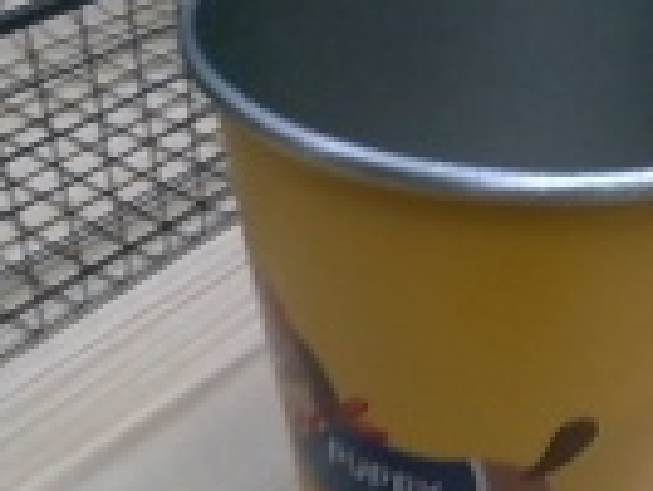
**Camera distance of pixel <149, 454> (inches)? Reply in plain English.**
Relative to the camera, pixel <149, 454> sits at a depth of 9.1 inches.

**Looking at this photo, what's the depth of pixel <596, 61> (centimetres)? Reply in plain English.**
Pixel <596, 61> sits 17.4 centimetres from the camera.

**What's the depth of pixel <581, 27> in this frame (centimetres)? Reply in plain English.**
Along the camera's viewing axis, pixel <581, 27> is 17.3 centimetres out.

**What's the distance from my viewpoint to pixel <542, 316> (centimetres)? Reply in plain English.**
From the viewpoint of this photo, pixel <542, 316> is 11.4 centimetres away.

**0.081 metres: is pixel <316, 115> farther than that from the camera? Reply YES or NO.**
YES.

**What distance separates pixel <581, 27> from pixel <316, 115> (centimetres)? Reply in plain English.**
The estimated distance from pixel <316, 115> to pixel <581, 27> is 4.6 centimetres.

